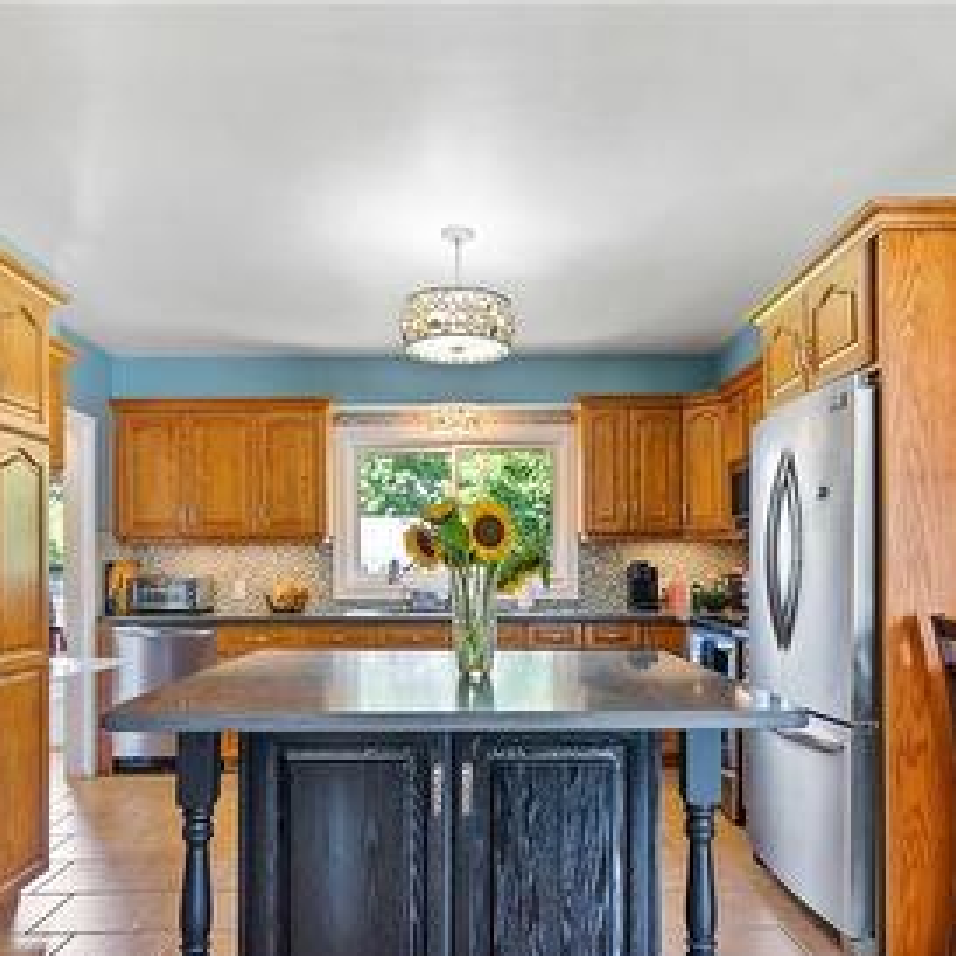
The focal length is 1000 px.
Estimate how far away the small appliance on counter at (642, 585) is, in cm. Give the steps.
Edges: (642, 560), (644, 611)
Real span ≈ 31.2 cm
Apparent span = √((644 - 642)² + (611 - 560)²) = 51 px
Depth = focal length · real span / apparent span = 1000 · 31.2 / 51 = 611.8 cm
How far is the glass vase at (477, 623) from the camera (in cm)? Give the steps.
Edges: (475, 563), (475, 684)
Real span ≈ 28.6 cm
Apparent span = 684 - 563 = 121 px
Depth = focal length · real span / apparent span = 1000 · 28.6 / 121 = 236.4 cm
